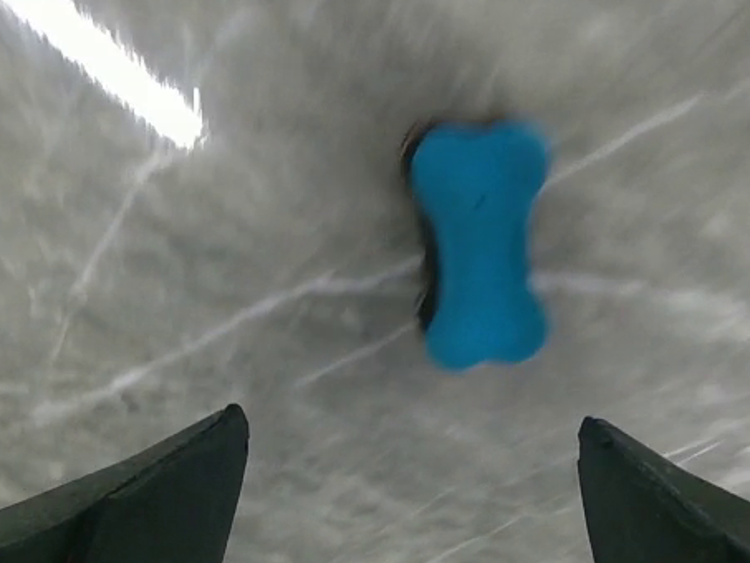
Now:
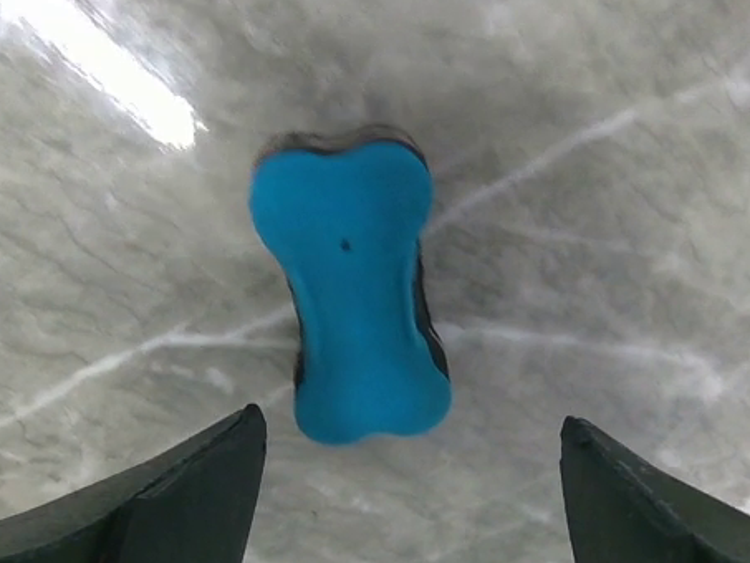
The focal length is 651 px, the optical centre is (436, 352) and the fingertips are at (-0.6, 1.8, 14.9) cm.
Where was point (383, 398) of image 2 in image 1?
[494, 331]
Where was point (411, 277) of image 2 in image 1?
[524, 231]
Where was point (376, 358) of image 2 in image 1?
[493, 297]
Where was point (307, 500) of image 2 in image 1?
[410, 429]
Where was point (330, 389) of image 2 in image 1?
[454, 323]
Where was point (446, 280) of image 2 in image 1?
[542, 237]
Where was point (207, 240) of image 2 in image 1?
[357, 204]
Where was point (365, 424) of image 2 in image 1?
[478, 353]
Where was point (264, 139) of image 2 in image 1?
[410, 123]
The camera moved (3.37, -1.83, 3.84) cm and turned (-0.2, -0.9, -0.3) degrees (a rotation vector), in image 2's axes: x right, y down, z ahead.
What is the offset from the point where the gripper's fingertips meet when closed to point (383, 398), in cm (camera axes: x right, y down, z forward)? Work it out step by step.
Match in image 1: (494, 331)
Lens distortion: small
Without the rotation = (494, 331) rotated by (0.2, 0.9, 0.3) degrees = (504, 329)
Disparity in x = 504 - 383 = 121 px
Pixels from centre = 504 - 436 = 68 px
Depth = (focal length * move right - pixels from centre * move ahead) / disparity = (651 * 3.37 - 68 * 3.84) / 121 = (2193.87 - 261.12) / 121 = 1932.75 / 121 = 16.0 cm
Right of the camera = (x - centre x) * depth / focal length = (383 - 436) * 16.0 / 651 = -1.3 cm
Down from the camera = (y - centre y) * depth / focal length = (398 - 352) * 16.0 / 651 = 1.1 cm
From the fingertips = (right, down, depth) - fingertips = (-1.3, 1.1, 16.0) - (-0.6, 1.8, 14.9) = (-0.7, -0.7, 1.1) cm
Is that point where the fingertips would close? maybe
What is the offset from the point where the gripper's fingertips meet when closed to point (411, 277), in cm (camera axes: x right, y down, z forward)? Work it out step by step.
Match in image 1: (524, 231)
Lens distortion: small
Without the rotation = (524, 231) rotated by (0.2, 0.9, 0.3) degrees = (535, 229)
Disparity in x = 535 - 411 = 124 px
Pixels from centre = 535 - 436 = 99 px
Depth = (focal length * move right - pixels from centre * move ahead) / disparity = (651 * 3.37 - 99 * 3.84) / 124 = (2193.87 - 380.16) / 124 = 1813.71 / 124 = 14.6 cm
Right of the camera = (x - centre x) * depth / focal length = (411 - 436) * 14.6 / 651 = -0.6 cm
Down from the camera = (y - centre y) * depth / focal length = (277 - 352) * 14.6 / 651 = -1.7 cm
From the fingertips = (right, down, depth) - fingertips = (-0.6, -1.7, 14.6) - (-0.6, 1.8, 14.9) = (0.0, -3.5, -0.3) cm
Is that point where the fingertips would close? no
